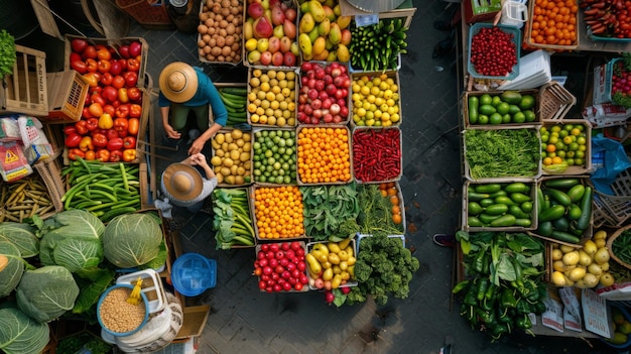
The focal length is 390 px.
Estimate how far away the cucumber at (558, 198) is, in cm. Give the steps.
Edge pixels: (546, 188), (570, 204)
Real span ≈ 36.8 cm
Apparent span = √((570 − 546)² + (204 − 188)²) = 29 px
Distance = focal length × real span / apparent span = 390 × 36.8 / 29 = 494.9 cm
